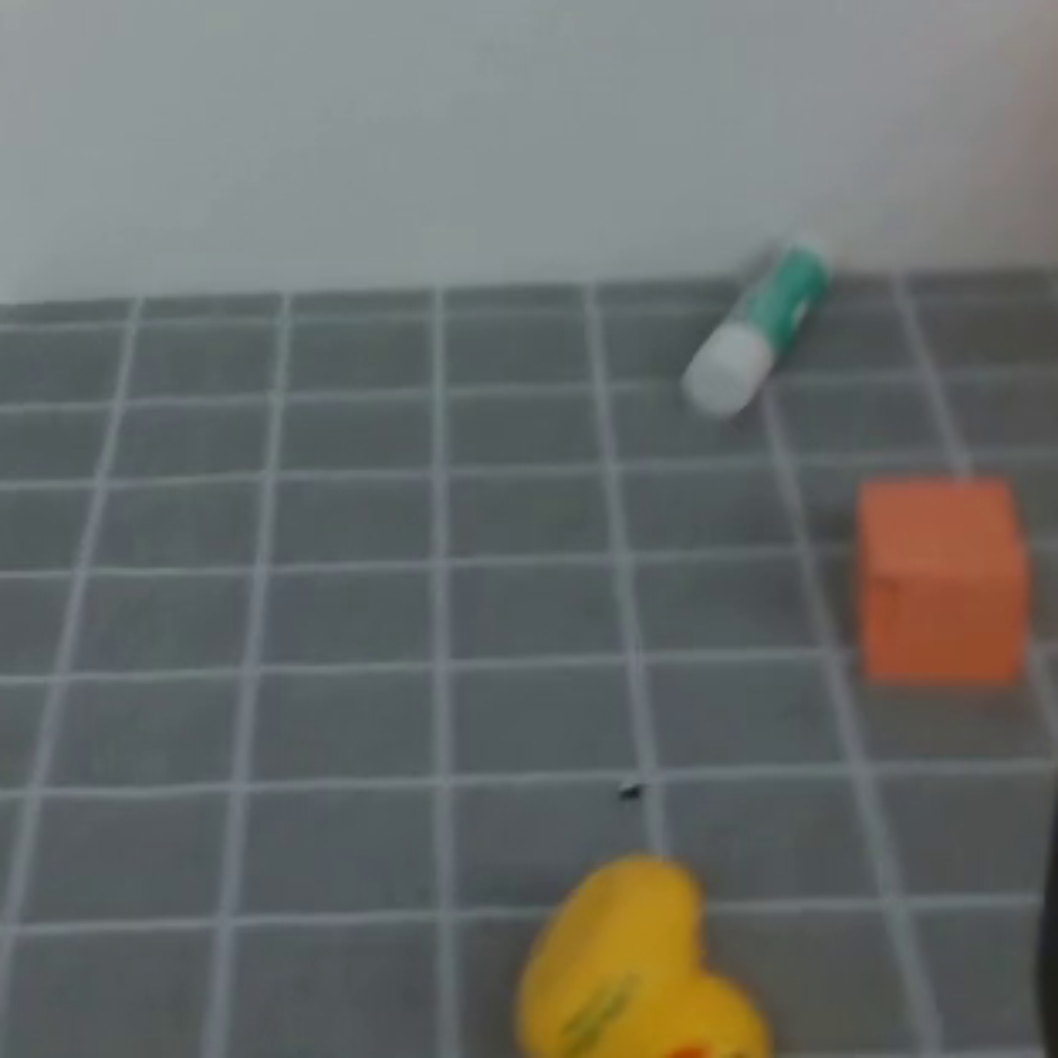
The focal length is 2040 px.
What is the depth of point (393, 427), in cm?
61.4
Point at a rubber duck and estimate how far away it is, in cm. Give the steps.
Location: (620, 1002)
Endpoints: (537, 936), (767, 1034)
Size in pixels = √((767 − 537)² + (1034 − 936)²) = 250 px
Real size ≈ 4.9 cm
Depth = focal length × real size ÷ size in pixels = 2040 × 4.9 ÷ 250 = 40.0 cm
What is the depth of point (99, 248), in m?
0.674
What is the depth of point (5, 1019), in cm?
44.3
